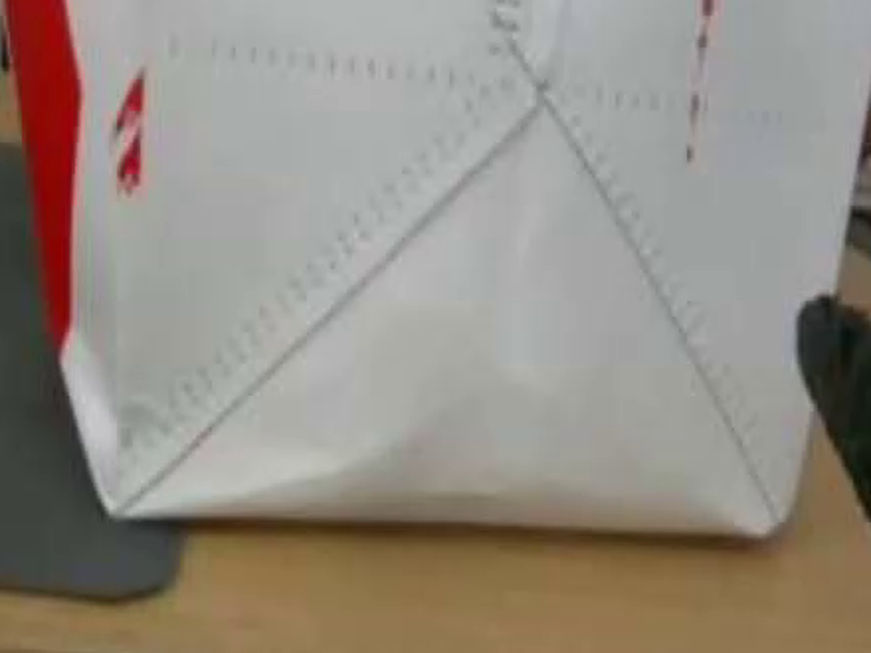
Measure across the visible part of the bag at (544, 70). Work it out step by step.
Actual span ≈ 22.6 cm
Opposite edges: (16, 70), (870, 70)
Span in pixels = 870 - 16 = 854 px
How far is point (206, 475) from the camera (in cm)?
24.6
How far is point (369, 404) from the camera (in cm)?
24.4
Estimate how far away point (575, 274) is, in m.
0.243
